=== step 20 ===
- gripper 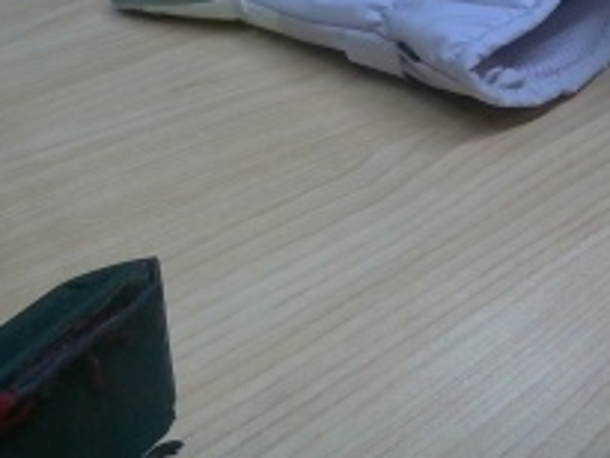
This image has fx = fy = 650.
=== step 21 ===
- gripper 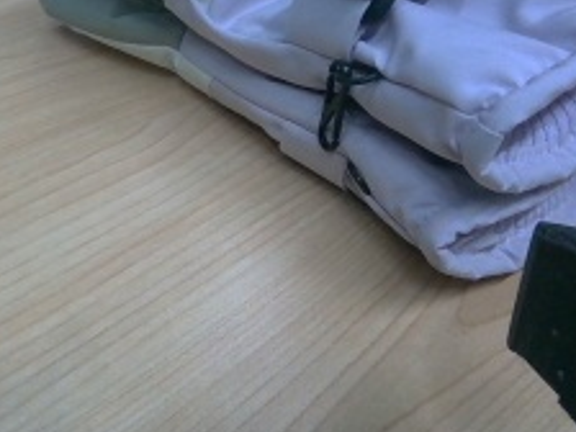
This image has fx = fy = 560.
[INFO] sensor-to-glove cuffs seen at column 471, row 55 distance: 6 inches
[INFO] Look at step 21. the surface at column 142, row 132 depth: 8 inches
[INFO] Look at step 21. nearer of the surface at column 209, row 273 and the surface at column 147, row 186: the surface at column 209, row 273
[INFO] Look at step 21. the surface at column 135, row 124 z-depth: 8 inches
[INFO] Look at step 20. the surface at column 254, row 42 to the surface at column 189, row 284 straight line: 6 inches
